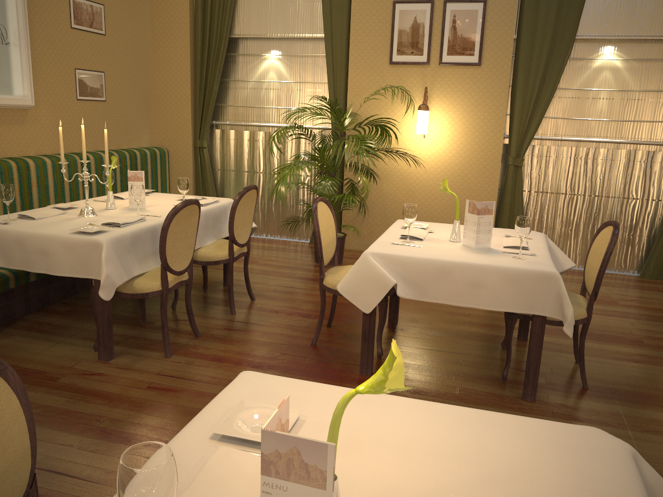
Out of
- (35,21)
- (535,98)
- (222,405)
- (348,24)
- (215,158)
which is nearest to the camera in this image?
(222,405)

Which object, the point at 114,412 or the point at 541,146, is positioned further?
the point at 541,146

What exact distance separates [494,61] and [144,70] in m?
3.85

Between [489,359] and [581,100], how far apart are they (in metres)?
3.38

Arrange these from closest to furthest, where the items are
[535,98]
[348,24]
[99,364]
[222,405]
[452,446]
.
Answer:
[452,446]
[222,405]
[99,364]
[535,98]
[348,24]

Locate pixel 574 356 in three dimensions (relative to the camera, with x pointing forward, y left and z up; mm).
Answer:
(3640, -1541, -683)

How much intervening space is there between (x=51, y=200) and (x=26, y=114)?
761 mm

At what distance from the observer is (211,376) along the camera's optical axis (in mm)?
3272

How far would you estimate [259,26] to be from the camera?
6.39m

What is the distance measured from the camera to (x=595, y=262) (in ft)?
10.8

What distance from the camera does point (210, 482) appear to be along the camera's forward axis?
1121 millimetres

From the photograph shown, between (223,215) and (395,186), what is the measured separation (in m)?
2.29

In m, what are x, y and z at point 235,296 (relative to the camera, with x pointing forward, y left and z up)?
(4.70, 0.79, -0.39)

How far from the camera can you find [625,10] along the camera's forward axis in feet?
17.7

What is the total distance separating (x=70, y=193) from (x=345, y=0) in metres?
3.35

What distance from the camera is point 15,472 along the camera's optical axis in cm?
135

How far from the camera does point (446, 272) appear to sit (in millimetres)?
3056

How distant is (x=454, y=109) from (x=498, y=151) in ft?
2.03

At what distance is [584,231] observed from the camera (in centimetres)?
595

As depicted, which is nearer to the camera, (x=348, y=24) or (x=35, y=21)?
(x=35, y=21)

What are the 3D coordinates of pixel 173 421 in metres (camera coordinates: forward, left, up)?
(2.79, 0.77, -0.84)

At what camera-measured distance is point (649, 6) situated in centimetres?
534

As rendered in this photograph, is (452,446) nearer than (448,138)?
Yes
